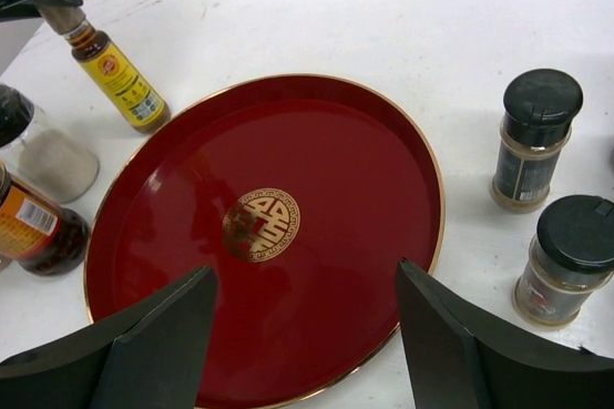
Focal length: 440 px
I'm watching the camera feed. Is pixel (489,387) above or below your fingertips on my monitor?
Below.

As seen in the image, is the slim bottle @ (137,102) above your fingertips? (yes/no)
Yes.

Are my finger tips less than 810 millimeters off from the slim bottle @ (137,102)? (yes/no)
Yes.

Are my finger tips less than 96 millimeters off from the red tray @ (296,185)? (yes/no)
No.

